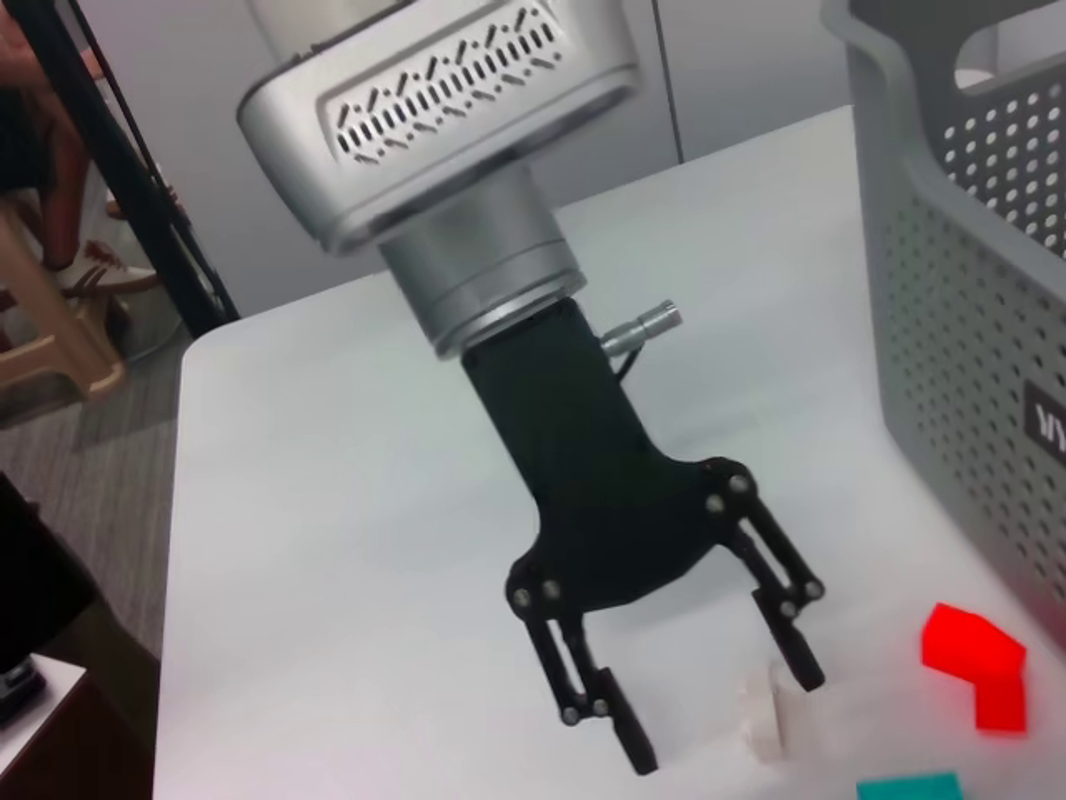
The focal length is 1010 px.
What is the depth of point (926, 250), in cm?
34.6
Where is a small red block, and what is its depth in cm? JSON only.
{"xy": [1001, 699], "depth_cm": 34.2}
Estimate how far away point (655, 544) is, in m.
0.30
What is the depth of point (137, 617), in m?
1.66
